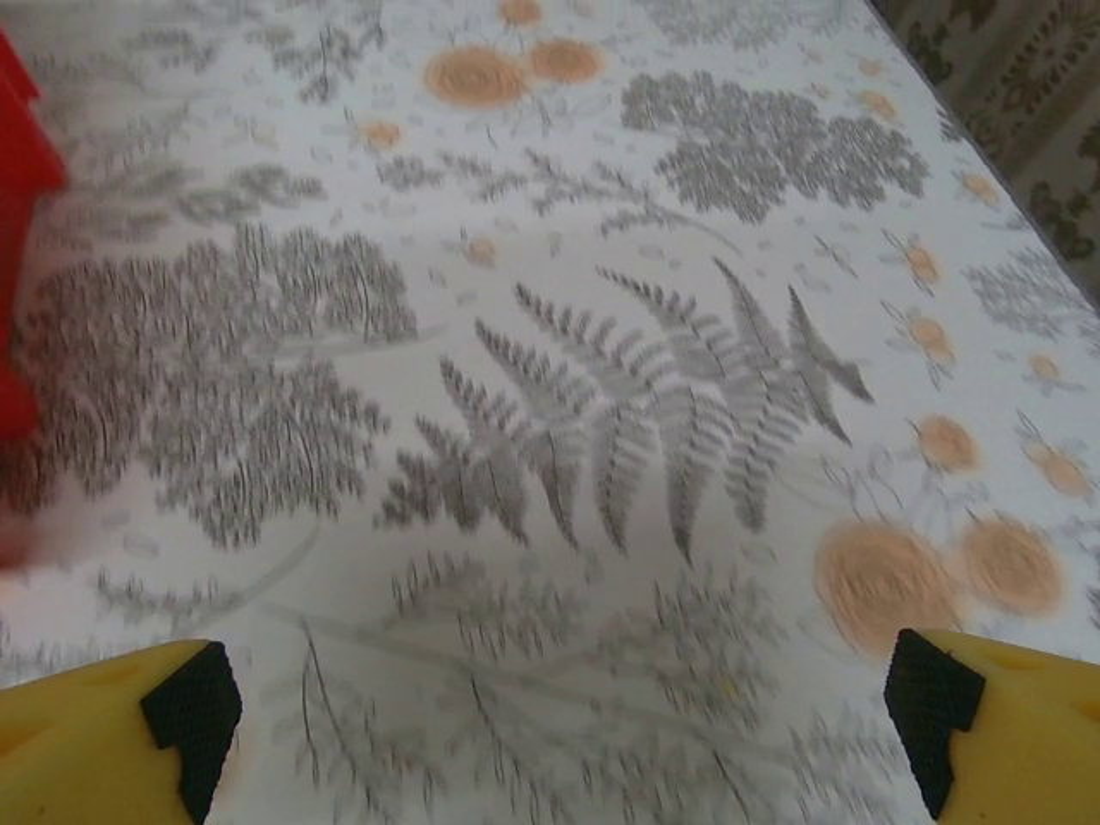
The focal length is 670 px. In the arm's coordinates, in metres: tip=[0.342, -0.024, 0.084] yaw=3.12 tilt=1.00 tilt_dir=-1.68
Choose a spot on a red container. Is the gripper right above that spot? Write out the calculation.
Red container: pixel (31, 171)
Spot straight below the gripper: (522, 731)
Error right in the picture ≈ -0.153 m
Error up in the picture ≈ 0.153 m
Picture right, in the arm's axes = (cos(yaw), sin(yaw)) = (cos(3.12), sin(3.12)) = (-1.000, 0.022)
Picture up, in the arm's axes = (-sin(yaw), cos(yaw)) = (-0.022, -1.000)
Move = error right × picture right + error up × picture up = -0.153 × (-1.000, 0.022) + 0.153 × (-0.022, -1.000) = (0.150, -0.156) m
Goal = tip + move = (0.342, -0.024) + (0.150, -0.156) = (0.492, -0.180) m
Length of the move = √(0.150² + (-0.156)²) = 0.216 m
Lined up (within 0.02 m)? 0.216 ≥ 0.02, so no
